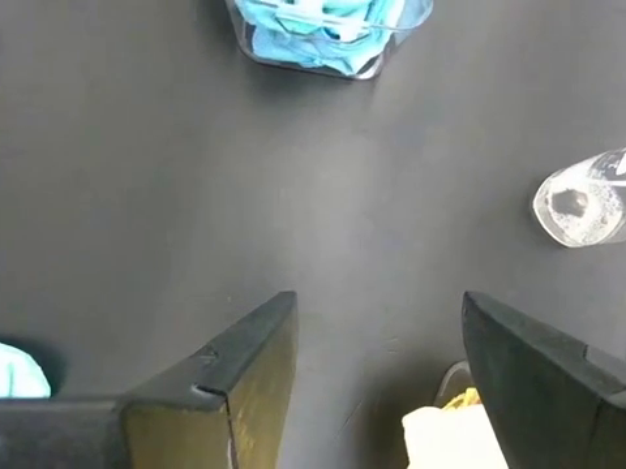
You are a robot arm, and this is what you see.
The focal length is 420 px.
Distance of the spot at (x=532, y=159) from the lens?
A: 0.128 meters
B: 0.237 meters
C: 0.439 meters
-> C
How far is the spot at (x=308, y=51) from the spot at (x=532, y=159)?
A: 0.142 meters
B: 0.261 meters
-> B
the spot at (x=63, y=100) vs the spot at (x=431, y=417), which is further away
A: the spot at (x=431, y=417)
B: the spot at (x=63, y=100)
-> B
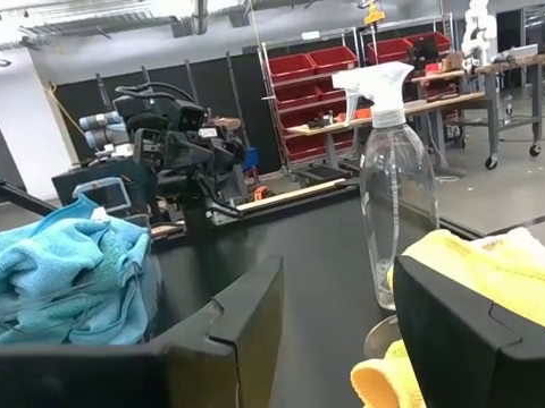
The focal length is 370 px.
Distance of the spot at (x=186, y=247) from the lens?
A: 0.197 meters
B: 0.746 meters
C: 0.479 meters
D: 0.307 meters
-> B
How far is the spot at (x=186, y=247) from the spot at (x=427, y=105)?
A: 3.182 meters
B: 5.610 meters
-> A
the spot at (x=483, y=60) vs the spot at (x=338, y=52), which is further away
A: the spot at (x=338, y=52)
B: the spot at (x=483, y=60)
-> A
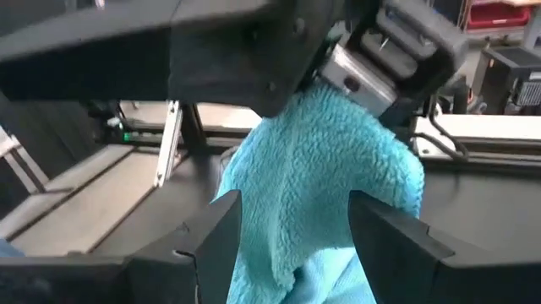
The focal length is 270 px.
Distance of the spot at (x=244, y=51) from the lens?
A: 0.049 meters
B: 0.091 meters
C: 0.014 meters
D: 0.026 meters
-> B
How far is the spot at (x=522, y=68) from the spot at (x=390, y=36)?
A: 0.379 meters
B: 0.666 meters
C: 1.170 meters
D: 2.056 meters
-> D
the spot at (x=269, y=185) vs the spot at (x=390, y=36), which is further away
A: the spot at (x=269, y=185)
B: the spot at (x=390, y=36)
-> A
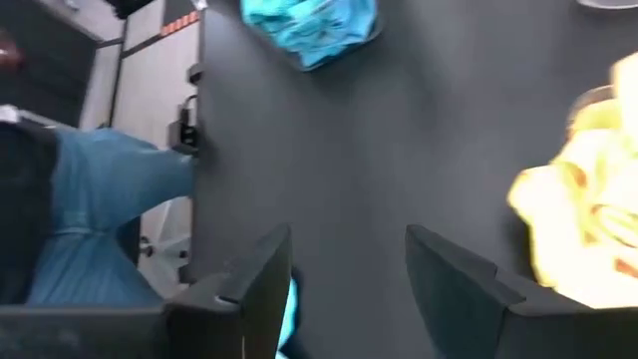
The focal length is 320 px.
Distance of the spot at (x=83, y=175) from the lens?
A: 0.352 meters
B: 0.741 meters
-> B
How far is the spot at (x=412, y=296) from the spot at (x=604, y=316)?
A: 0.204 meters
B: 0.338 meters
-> B
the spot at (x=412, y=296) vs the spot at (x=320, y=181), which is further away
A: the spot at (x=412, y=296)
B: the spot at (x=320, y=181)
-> B
